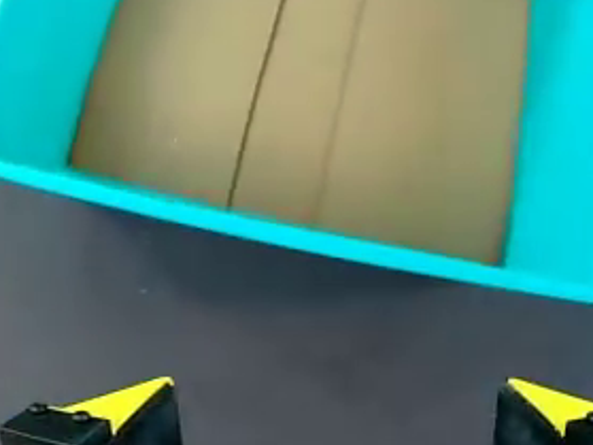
distance camera to the spot at pixel (139,135) (mm): 338
closer to camera (the spot at pixel (436,297) vs the spot at pixel (555,73)): spot at pixel (555,73)
the spot at pixel (426,15) distance to camera (mm): 331
